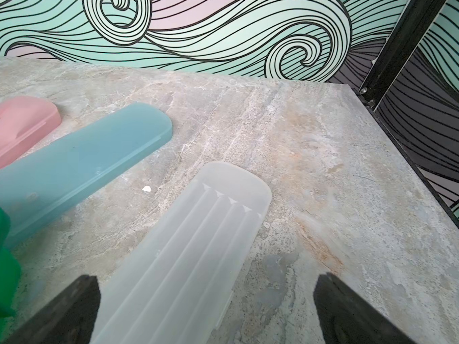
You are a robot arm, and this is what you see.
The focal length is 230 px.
Query: How far away along the pointing direction is the ribbed frosted case @ (188, 255) from the gripper fingertips? Reply in plain English.
Result: Roughly 6.9 cm.
Query: How far to the left or right of where the gripper is pointing is the ribbed frosted case @ (188, 255)? Reply in plain English.
Result: Roughly 0.9 cm to the left.
